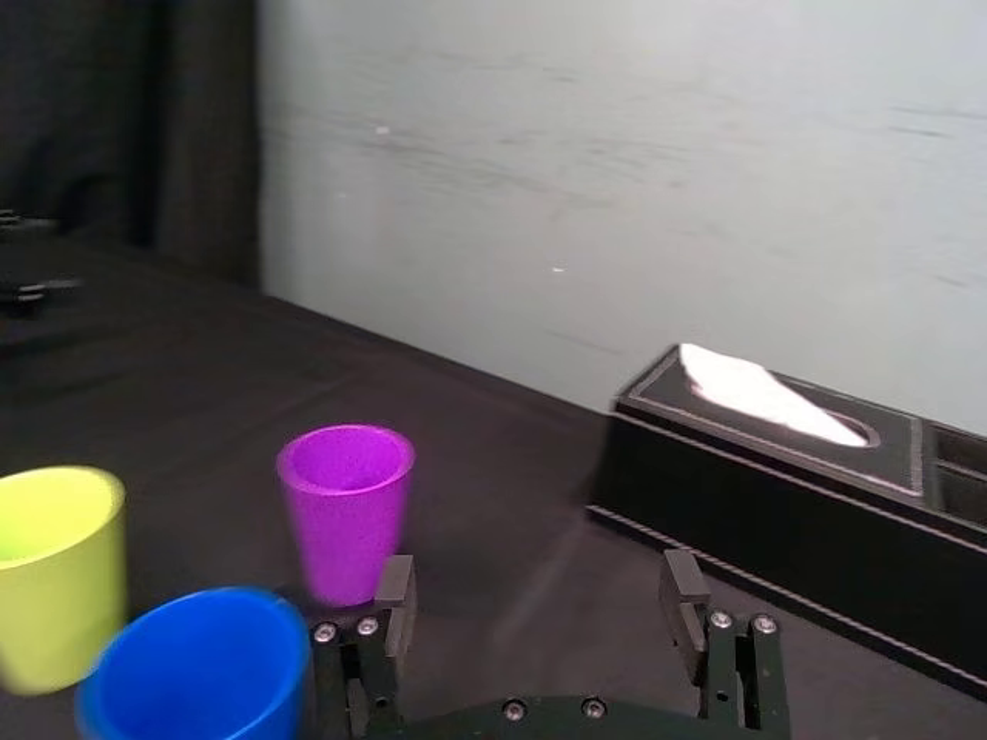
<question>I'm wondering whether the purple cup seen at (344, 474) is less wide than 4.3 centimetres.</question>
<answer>No.</answer>
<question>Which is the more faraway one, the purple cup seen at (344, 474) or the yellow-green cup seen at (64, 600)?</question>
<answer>Looks like the purple cup.</answer>
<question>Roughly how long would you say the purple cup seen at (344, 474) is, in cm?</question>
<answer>It's about 9.5 centimetres long.</answer>
